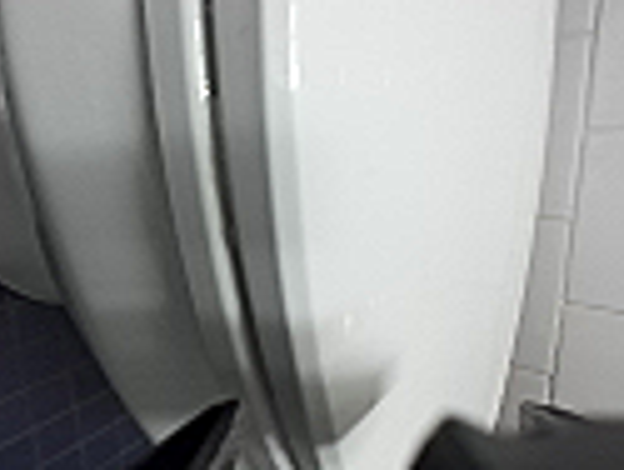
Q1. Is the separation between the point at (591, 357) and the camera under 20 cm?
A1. no

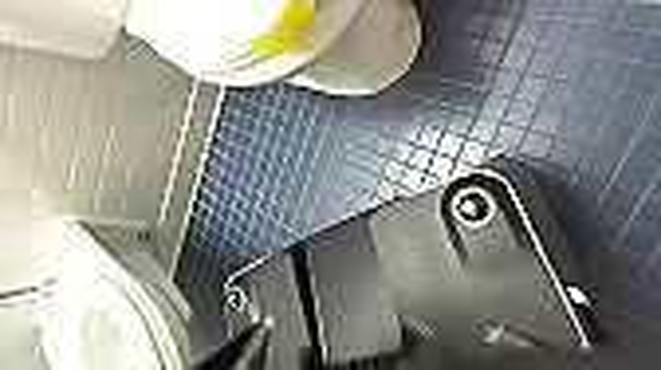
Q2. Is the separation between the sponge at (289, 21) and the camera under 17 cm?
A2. no

